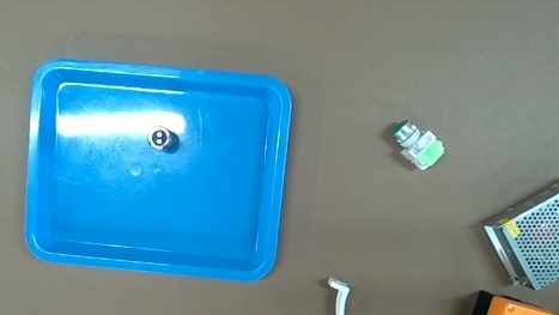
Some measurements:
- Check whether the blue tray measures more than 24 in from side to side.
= No
